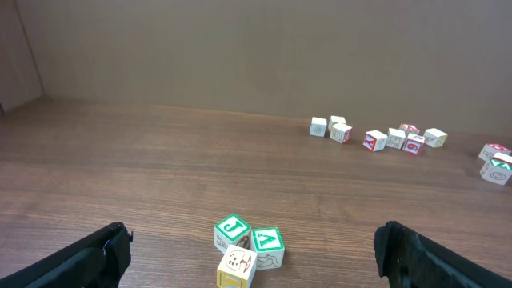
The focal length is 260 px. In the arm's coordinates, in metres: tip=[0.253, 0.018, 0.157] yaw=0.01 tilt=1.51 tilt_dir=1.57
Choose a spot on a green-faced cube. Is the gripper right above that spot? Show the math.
Green-faced cube: at (232, 229)
Going straight down, the gripper lands: below the picture
Gap right in the picture: about -0.013 m
Gap up in the picture: about 0.130 m
Picture right, in the arm's axes = (cos(yaw), sin(yaw)) = (cos(0.01), sin(0.01)) = (1.000, 0.010)
Picture up, in the arm's axes = (-sin(yaw), cos(yaw)) = (-0.010, 1.000)
Move = gap right * picture right + gap up * picture up = -0.013 * (1.000, 0.010) + 0.130 * (-0.010, 1.000) = (-0.014, 0.130) m
Target = tip + move = (0.253, 0.018) + (-0.014, 0.130) = (0.239, 0.148) m
Distance to move = sqrt((-0.014)^2 + 0.130^2) = 0.131 m
Lined up (within 0.02 m)? 0.131 >= 0.02, so no
